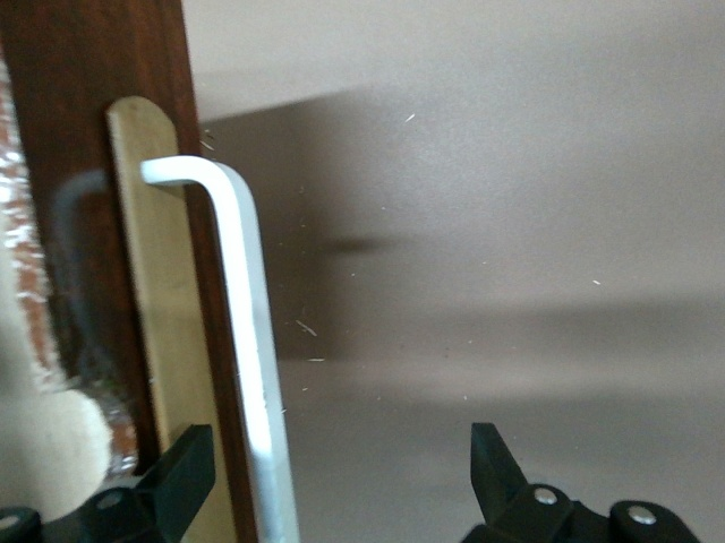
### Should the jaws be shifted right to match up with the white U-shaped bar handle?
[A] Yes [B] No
[B]

